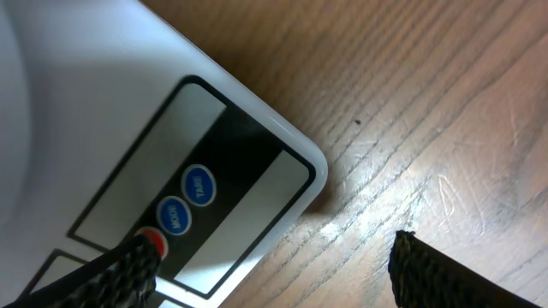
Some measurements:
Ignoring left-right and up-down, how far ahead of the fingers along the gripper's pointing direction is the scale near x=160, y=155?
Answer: 0.7 cm
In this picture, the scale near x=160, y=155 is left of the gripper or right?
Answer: Left
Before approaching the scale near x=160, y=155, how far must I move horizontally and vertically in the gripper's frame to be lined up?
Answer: 3.5 cm to the left, 3.4 cm up
